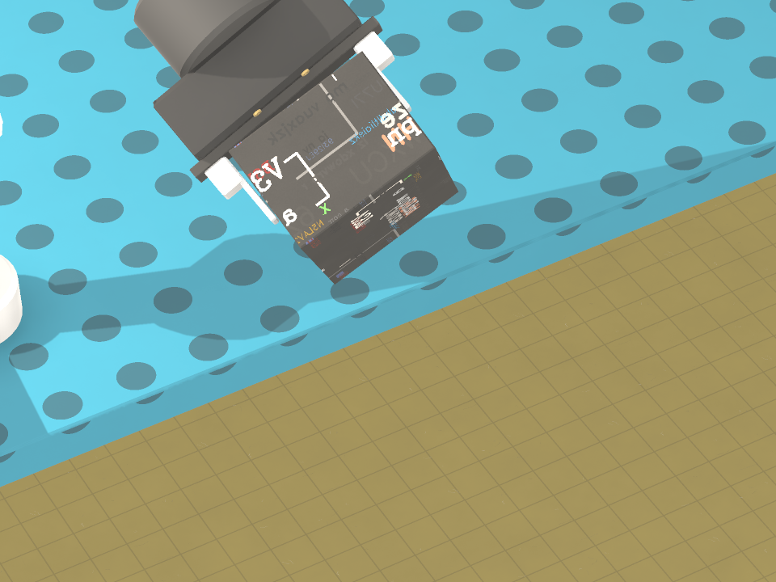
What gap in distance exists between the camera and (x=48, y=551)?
3065 mm

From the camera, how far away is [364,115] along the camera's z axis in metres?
1.712

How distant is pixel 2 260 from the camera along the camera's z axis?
217.8 centimetres

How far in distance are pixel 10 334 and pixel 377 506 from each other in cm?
97.1

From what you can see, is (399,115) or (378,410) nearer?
(399,115)

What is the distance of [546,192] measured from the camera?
7.431 ft

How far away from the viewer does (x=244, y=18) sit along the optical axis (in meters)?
1.780

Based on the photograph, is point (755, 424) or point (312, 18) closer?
point (312, 18)

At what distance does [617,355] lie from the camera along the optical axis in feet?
10.614

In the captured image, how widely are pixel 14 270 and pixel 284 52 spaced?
451 mm

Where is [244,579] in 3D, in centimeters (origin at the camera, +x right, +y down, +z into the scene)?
(-13.2, 26.6, 303.2)

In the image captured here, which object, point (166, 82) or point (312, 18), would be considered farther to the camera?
point (166, 82)

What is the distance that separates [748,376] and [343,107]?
61.07 inches

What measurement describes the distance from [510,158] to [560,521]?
842mm

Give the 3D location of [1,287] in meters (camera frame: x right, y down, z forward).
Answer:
(-0.254, -0.002, 2.159)

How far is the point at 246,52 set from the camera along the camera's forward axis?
1786 mm

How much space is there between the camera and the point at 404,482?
3116 millimetres
